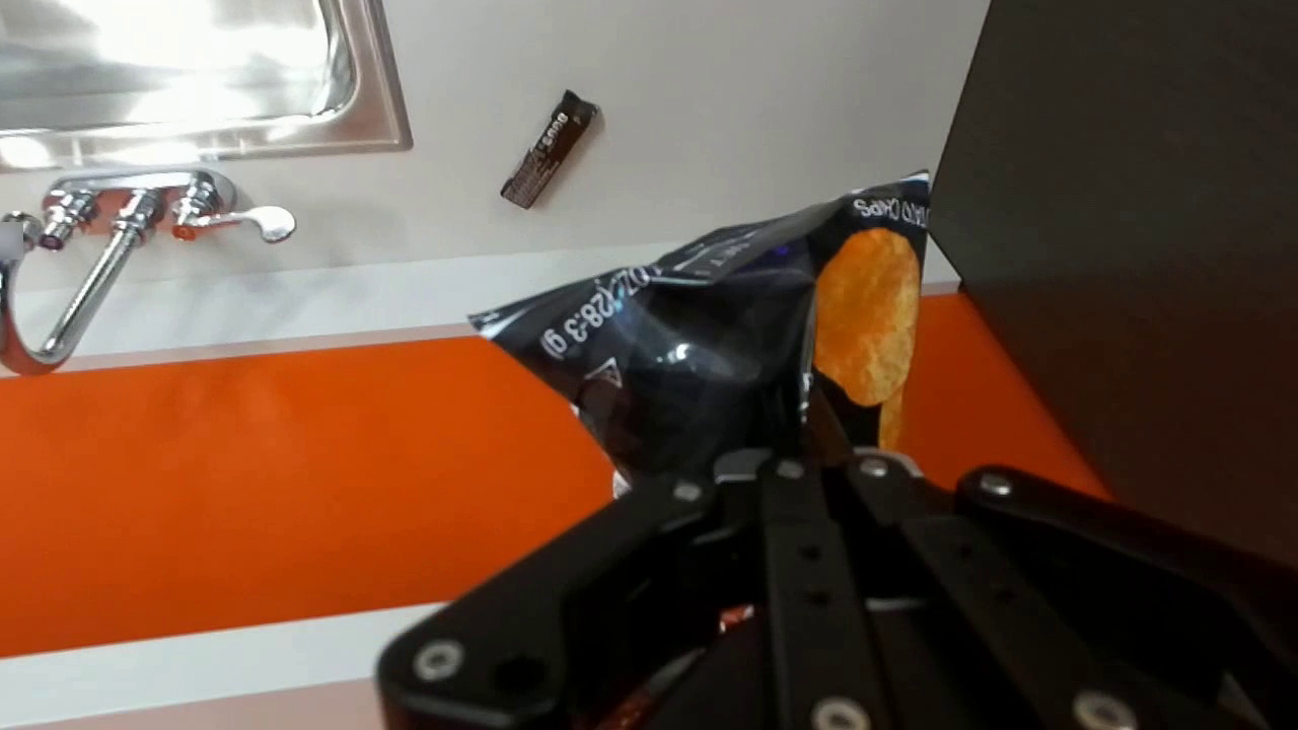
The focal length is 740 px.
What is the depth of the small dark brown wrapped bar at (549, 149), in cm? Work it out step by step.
Physical size ≈ 12.3 cm
Endpoints: (514, 204), (583, 100)
Size in pixels = √((583 − 514)² + (204 − 100)²) = 125 px
Depth = focal length × physical size / size in pixels = 740 × 12.3 / 125 = 72.8 cm
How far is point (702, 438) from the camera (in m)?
0.151
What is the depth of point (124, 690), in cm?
26.6
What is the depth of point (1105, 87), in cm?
57.0
